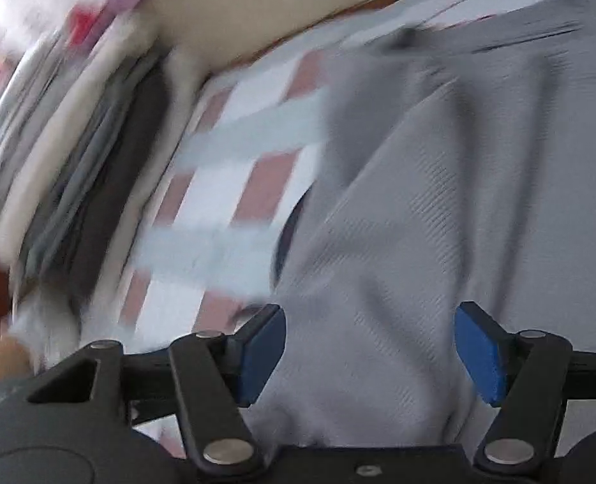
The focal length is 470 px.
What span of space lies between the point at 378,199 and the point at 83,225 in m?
0.448

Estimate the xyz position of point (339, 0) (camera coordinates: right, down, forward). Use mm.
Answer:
(39, -259, 467)

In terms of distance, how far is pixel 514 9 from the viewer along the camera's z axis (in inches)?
10.88

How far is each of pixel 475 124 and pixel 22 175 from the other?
0.510 m

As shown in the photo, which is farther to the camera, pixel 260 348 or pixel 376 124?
pixel 376 124

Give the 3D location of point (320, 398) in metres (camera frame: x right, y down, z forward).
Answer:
(0.010, 0.085, 0.249)

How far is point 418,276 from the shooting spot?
0.235 metres

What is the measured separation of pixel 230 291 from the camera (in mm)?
372

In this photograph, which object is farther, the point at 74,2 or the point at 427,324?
the point at 74,2

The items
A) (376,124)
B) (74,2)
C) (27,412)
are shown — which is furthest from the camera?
(74,2)

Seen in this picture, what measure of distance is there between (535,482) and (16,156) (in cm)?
60.2

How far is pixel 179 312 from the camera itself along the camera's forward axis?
16.32 inches

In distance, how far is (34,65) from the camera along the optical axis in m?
0.516

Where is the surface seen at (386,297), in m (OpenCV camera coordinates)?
(0.046, 0.029, 0.245)

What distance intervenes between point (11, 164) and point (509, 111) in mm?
535

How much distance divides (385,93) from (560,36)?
122 millimetres

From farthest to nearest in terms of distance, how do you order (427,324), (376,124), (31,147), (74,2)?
(74,2), (31,147), (376,124), (427,324)

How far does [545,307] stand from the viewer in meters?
0.191

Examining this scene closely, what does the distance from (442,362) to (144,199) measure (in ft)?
1.489

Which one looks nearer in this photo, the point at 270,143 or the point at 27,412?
the point at 27,412

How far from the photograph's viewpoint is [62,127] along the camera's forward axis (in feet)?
1.762

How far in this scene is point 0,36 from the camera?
2.668ft

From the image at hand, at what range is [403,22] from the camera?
1.186ft
